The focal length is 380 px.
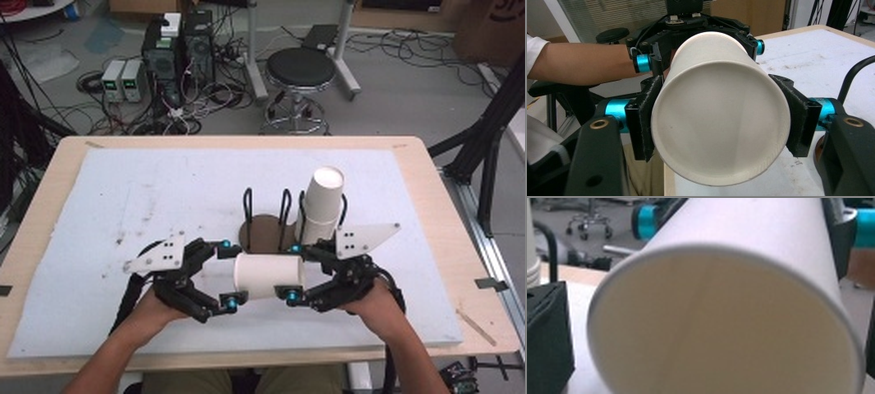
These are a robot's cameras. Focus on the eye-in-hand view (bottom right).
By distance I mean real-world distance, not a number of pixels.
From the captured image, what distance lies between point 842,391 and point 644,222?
0.361 feet

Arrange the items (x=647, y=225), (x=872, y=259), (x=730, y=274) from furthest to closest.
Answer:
(x=872, y=259) → (x=647, y=225) → (x=730, y=274)

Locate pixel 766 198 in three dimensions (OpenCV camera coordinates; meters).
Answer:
(0.018, -0.027, 0.107)

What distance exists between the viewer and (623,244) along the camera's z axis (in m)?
3.33

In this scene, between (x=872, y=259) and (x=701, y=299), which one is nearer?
(x=701, y=299)

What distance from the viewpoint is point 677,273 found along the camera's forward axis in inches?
3.16

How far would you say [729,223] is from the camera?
87mm

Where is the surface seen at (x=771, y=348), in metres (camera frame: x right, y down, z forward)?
(0.015, 0.011, 0.084)

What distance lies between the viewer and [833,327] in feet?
0.26

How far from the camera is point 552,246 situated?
28.4 centimetres

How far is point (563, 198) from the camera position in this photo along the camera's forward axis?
12.890 feet

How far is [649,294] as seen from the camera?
3.35 inches

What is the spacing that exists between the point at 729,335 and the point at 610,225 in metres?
3.78

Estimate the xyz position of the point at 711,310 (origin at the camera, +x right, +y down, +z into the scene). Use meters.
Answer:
(0.002, 0.003, 0.082)

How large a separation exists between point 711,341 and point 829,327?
0.083 ft

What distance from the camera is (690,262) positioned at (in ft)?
0.26

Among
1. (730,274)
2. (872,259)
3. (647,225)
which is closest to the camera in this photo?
(730,274)

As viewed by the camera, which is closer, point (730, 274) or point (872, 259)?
point (730, 274)

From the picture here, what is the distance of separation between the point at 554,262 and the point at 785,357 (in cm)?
24.5

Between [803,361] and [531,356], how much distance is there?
5.8cm

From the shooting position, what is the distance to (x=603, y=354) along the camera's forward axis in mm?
97
